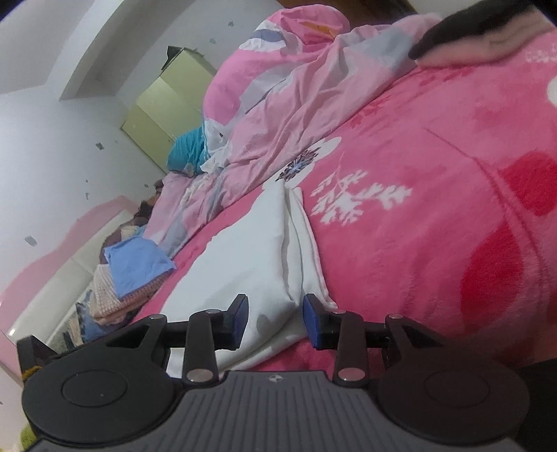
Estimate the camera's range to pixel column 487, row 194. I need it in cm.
11.6 centimeters
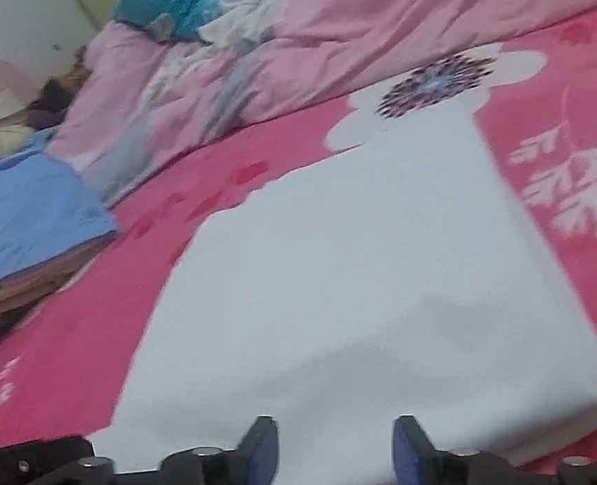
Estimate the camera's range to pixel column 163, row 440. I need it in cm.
23.8 centimeters
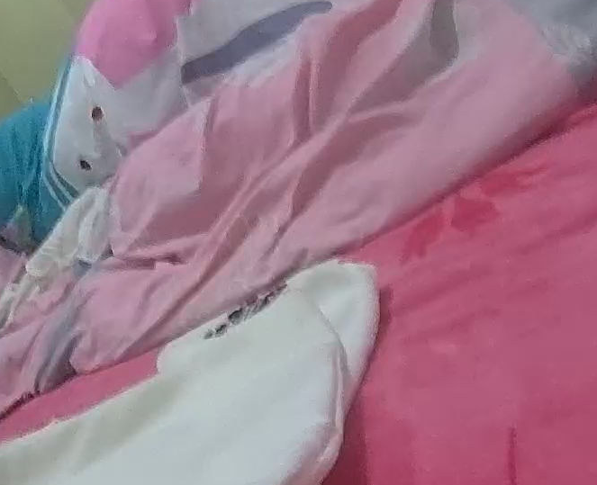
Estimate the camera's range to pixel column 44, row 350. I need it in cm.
80.1 centimeters
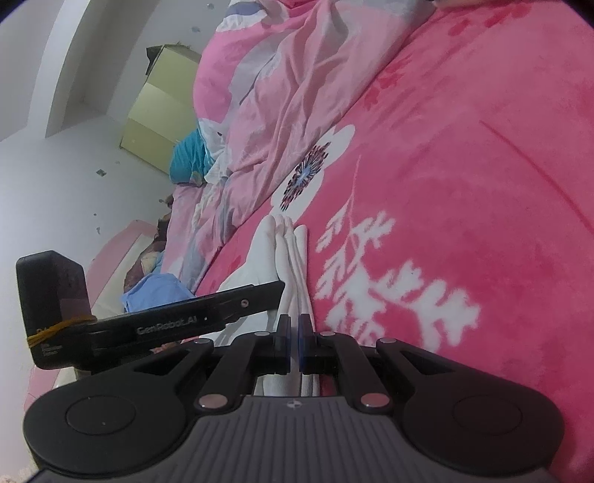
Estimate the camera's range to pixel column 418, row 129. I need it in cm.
18.7 centimeters
